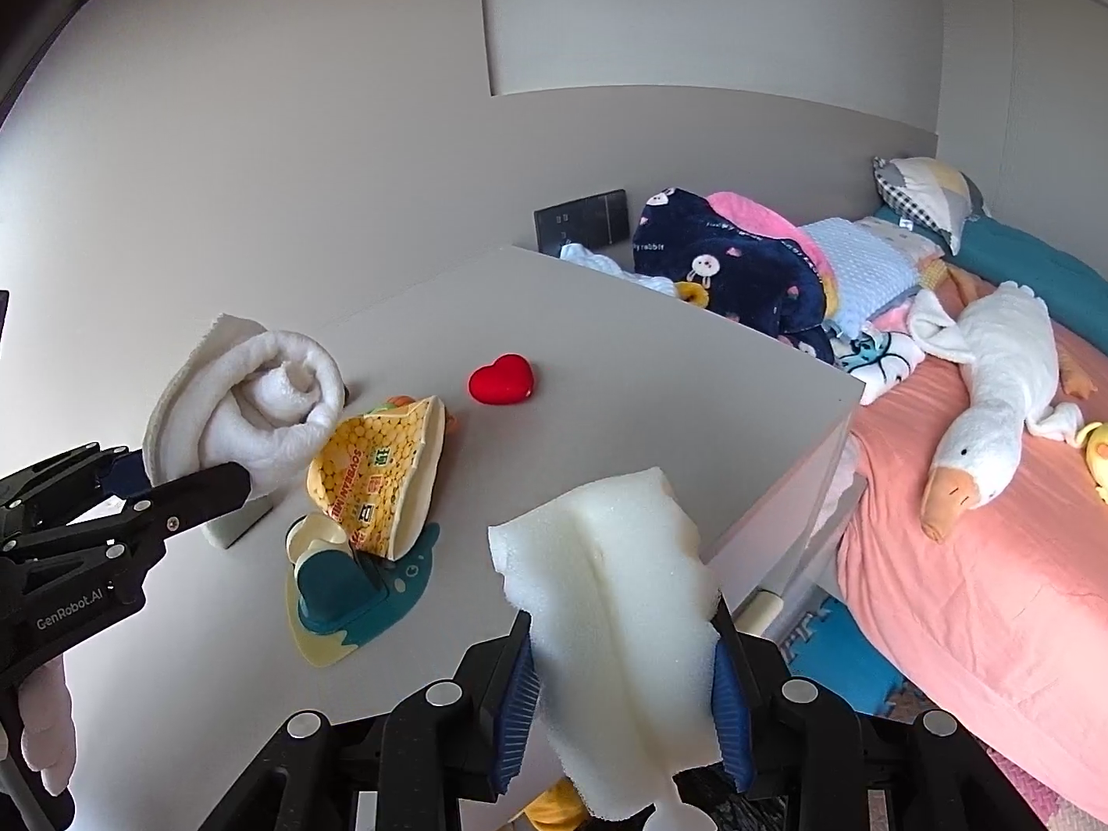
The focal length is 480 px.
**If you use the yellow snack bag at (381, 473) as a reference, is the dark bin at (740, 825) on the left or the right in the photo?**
right

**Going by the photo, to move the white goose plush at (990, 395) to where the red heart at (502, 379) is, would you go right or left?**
left

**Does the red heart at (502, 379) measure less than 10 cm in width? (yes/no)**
yes

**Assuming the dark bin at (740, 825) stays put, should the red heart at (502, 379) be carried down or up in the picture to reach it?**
down

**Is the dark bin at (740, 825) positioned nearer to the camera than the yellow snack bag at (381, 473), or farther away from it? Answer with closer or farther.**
farther

